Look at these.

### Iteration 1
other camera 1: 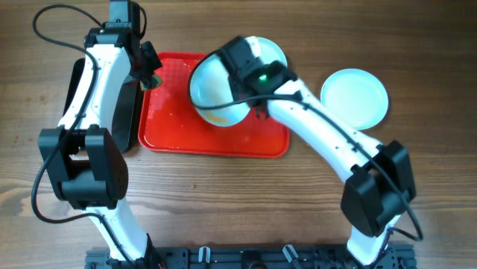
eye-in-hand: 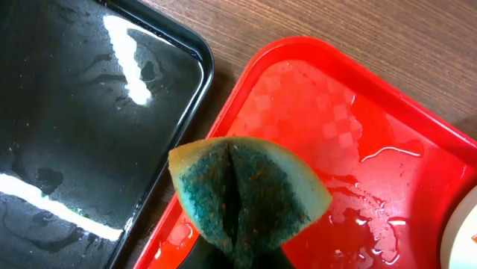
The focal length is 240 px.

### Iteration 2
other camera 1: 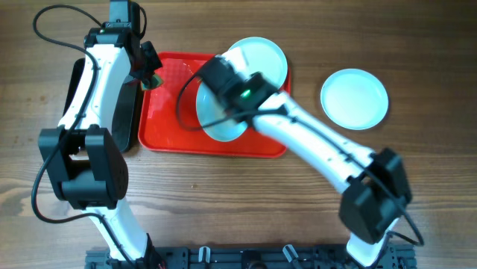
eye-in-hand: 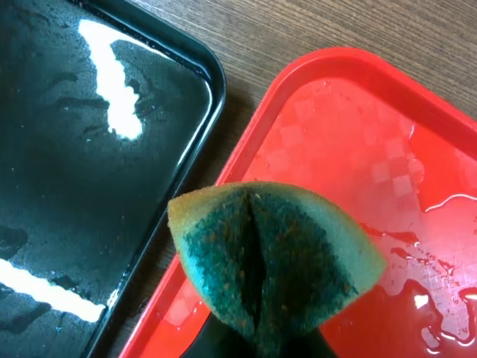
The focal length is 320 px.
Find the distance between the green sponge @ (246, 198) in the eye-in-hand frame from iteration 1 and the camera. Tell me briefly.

Somewhere near 7 centimetres.

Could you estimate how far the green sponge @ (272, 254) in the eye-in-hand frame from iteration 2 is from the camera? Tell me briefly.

7 centimetres, roughly.

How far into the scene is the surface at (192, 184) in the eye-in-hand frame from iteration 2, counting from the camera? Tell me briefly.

20 centimetres.

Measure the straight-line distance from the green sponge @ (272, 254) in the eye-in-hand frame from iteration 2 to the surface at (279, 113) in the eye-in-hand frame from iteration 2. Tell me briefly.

Somewhere around 14 centimetres.

